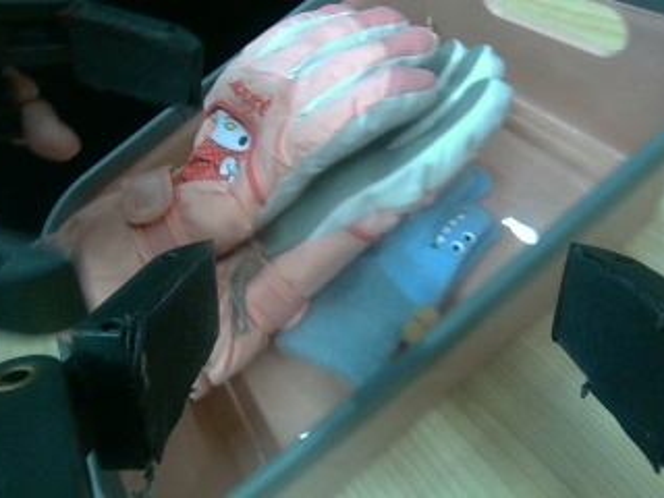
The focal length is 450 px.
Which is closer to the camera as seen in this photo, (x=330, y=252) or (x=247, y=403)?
(x=330, y=252)

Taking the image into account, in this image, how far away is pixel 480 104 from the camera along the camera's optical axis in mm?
176

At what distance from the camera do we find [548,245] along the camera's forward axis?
0.130m

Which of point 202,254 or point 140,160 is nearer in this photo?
point 202,254

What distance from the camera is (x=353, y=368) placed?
189 mm

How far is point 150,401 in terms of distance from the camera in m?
0.067

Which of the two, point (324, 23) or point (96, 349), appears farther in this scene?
point (324, 23)

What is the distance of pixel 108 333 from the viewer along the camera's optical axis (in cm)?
6.2

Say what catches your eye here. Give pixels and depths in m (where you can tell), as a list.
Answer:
- soft blue cloth (391, 301): 0.202 m
- rounded translucent pink bin (619, 164)

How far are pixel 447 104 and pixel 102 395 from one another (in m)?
0.163

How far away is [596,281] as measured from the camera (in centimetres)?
8.1

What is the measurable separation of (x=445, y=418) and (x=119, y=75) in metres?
0.185

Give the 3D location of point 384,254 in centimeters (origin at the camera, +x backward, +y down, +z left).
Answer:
(-21.2, 0.2, -2.5)

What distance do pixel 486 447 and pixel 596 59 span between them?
0.180m

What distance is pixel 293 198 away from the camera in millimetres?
187

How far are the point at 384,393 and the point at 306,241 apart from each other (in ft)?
0.258

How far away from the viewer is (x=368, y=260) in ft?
0.694

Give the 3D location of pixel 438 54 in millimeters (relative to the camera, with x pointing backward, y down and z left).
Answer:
(-194, -84, -47)
